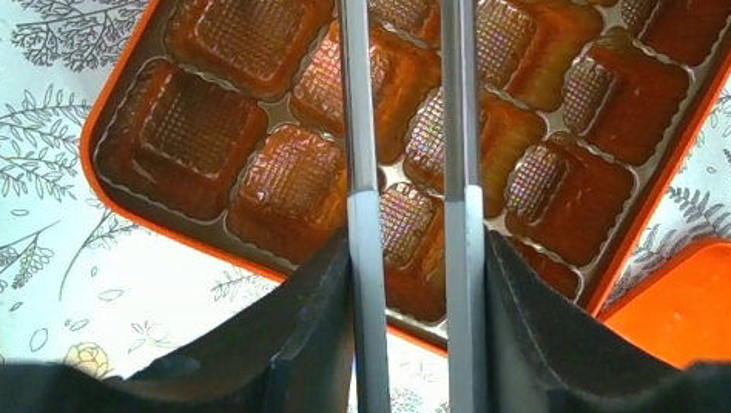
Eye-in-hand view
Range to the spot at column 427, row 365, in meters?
0.298m.

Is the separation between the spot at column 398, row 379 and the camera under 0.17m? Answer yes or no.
no

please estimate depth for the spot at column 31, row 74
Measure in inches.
About 9.6in from the camera.

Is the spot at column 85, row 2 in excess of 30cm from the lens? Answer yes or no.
no

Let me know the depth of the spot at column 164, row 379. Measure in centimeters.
7.4cm from the camera.

